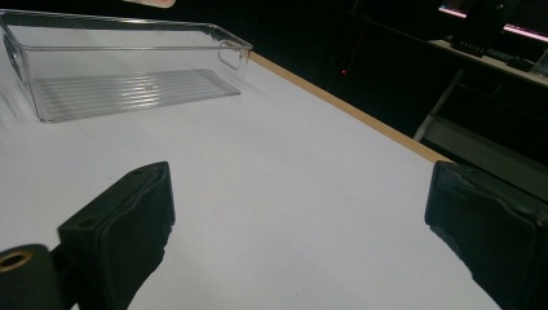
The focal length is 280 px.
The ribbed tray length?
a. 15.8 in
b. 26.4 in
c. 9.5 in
c
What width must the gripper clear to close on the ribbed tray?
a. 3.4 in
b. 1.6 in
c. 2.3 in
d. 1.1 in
b
